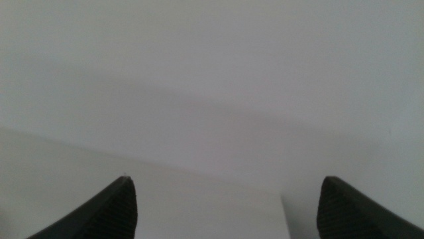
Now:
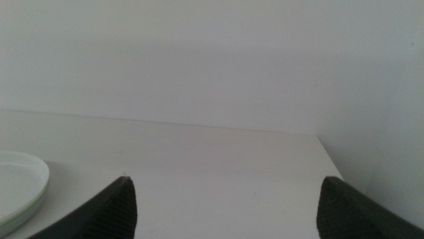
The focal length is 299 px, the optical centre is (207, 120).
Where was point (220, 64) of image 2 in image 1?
[197, 115]
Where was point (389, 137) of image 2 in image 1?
hidden
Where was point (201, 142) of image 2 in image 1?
[162, 193]
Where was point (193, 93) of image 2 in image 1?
[163, 137]
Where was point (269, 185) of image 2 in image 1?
out of view
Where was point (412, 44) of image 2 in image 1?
[387, 132]
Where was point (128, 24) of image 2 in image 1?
[105, 59]
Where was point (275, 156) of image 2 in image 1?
[234, 221]
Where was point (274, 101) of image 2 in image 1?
[244, 159]
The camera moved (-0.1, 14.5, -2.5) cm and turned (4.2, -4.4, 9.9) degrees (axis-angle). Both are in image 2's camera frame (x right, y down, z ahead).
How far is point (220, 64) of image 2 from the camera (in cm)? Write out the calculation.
In image 1: (197, 115)
Lens distortion: small
Without the rotation = (197, 115) rotated by (-4.2, 4.4, -9.9) degrees = (221, 137)
Disparity in y = 137 - 64 = 73 px
Pixels from centre = 137 - 120 = 17 px
Depth = (focal length * move down - pixels from centre * move ahead) / disparity = (299 * 14.5 - 17 * (-2.5)) / 73 = (4335.5 - (-42.5)) / 73 = 4378 / 73 = 60.0 cm
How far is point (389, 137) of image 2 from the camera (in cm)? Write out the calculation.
In image 1: hidden, so can't triangulate
Estimated depth ~ 62.9 cm
